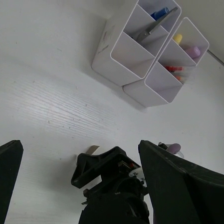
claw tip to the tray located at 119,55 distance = 33.0cm.
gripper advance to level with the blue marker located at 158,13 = 31.9cm.
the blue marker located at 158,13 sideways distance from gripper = 14.3cm to the right.
